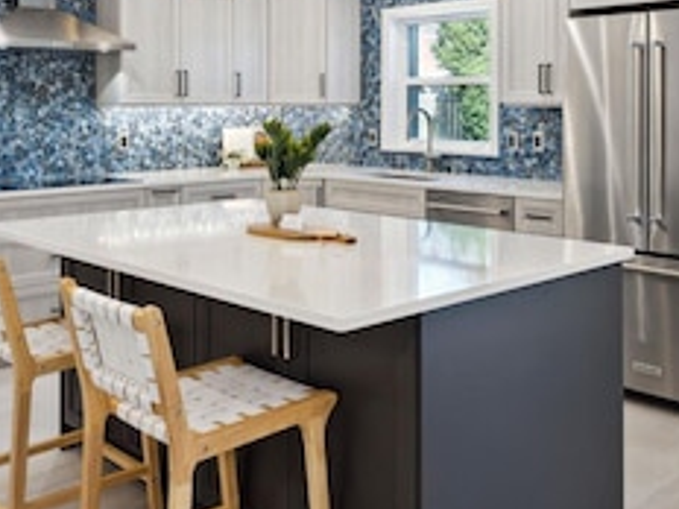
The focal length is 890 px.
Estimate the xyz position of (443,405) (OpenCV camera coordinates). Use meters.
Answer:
(0.27, 0.37, 2.36)

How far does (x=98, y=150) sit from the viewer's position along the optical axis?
228 inches

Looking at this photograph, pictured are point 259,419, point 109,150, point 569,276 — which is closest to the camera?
point 259,419

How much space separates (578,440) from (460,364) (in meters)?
0.65

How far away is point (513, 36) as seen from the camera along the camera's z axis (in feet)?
16.9

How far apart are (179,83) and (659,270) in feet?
10.7

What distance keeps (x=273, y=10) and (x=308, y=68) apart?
0.49 metres

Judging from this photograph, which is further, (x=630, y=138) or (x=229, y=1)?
(x=229, y=1)

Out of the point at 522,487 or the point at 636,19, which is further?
the point at 636,19

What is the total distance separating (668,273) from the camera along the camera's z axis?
4.11 meters

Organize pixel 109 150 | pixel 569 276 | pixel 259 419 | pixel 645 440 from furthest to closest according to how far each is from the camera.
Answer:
pixel 109 150 → pixel 645 440 → pixel 569 276 → pixel 259 419

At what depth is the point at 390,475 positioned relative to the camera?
245 cm

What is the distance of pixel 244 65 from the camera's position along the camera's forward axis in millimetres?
6100

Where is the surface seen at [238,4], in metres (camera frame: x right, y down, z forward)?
(-0.70, -1.75, 6.02)

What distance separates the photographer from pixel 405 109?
6392 millimetres

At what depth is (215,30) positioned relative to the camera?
591 cm

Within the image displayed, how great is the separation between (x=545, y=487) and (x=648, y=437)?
1415 mm

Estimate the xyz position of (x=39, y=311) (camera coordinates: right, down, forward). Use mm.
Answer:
(-1627, 282, 4959)

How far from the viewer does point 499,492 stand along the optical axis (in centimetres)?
256

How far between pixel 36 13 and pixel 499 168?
3.03m

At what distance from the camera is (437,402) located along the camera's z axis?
234 centimetres

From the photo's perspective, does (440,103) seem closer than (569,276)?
No

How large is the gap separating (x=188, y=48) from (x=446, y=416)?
4.09 metres
